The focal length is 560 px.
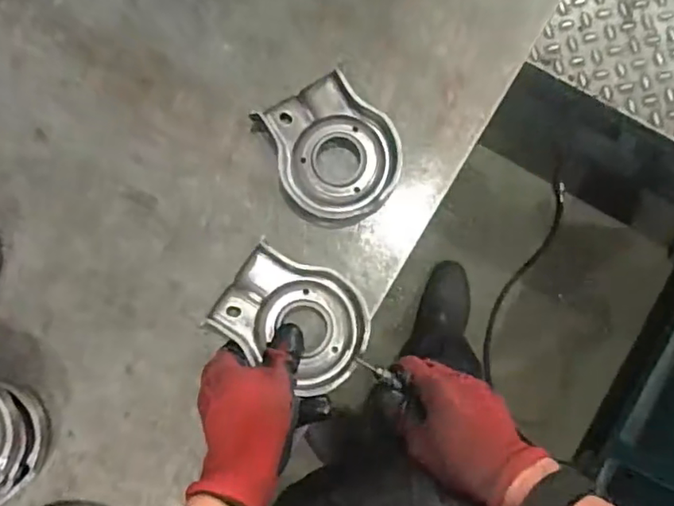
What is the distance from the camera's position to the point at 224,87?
51.5cm

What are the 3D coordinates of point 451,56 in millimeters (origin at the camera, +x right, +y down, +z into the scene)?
(103, -176, 503)

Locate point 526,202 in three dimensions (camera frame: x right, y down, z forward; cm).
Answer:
(41.0, -10.9, 120.9)

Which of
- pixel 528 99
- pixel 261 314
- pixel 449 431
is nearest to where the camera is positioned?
pixel 449 431

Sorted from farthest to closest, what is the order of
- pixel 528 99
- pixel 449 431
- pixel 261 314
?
pixel 528 99 → pixel 261 314 → pixel 449 431

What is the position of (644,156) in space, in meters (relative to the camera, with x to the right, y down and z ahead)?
(0.640, -0.201, 1.165)

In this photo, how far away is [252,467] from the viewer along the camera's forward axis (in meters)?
0.346

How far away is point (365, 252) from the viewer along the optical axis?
1.586 feet

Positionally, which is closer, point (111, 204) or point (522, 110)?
point (111, 204)

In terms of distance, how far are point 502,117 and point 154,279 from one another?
3.057 feet

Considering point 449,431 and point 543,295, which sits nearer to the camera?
point 449,431

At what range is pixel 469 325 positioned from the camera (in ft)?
3.988

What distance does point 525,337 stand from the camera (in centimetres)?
123.7

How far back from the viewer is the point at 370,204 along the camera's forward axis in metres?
0.473

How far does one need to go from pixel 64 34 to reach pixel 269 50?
20.0 cm

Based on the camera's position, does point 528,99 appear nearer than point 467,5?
No

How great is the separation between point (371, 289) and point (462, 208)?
80.1 centimetres

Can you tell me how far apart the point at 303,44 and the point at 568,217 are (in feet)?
2.814

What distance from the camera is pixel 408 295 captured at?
123.4 centimetres

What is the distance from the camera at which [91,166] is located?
51.6cm

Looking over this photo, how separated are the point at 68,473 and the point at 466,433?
327 millimetres

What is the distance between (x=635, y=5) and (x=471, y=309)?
64.4 centimetres

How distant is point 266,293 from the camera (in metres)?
0.472
